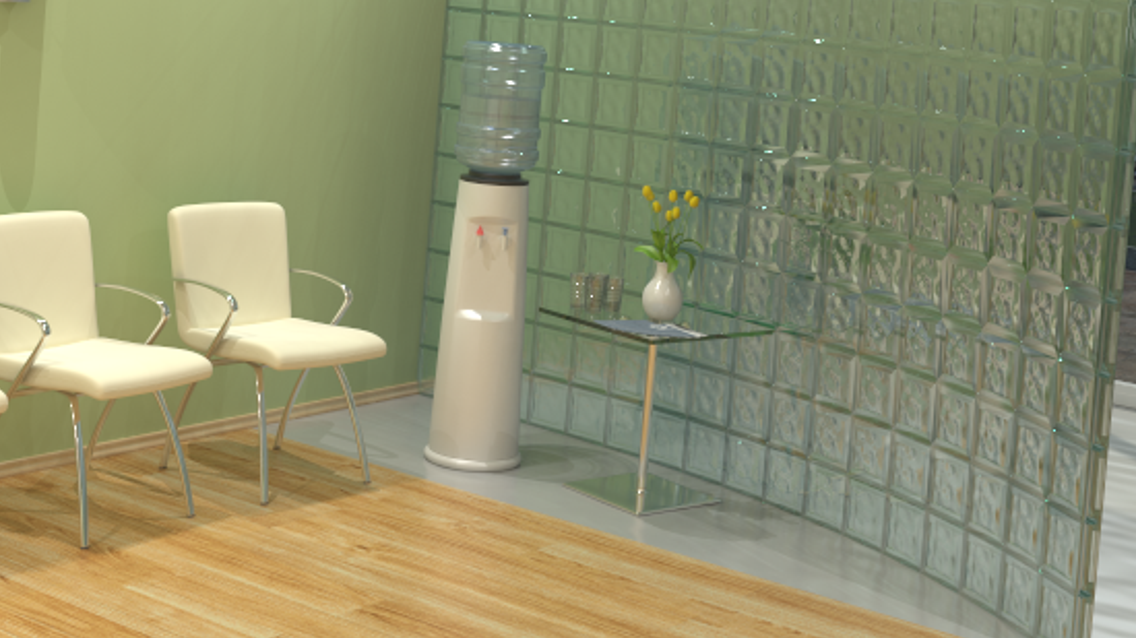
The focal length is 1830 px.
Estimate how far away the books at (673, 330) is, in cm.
609.3
